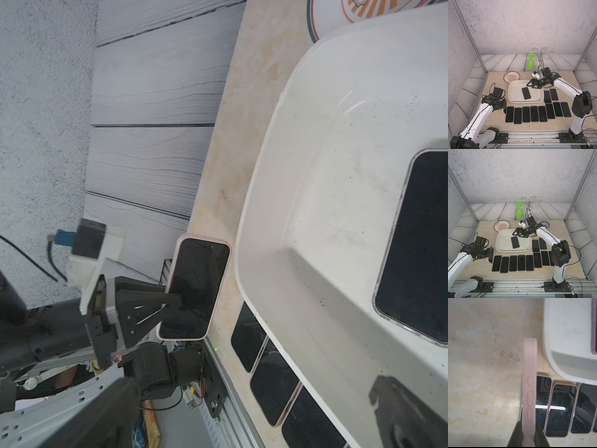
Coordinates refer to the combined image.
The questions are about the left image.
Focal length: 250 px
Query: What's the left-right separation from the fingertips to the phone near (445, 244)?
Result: right: 161 mm
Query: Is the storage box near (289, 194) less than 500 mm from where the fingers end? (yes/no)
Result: yes
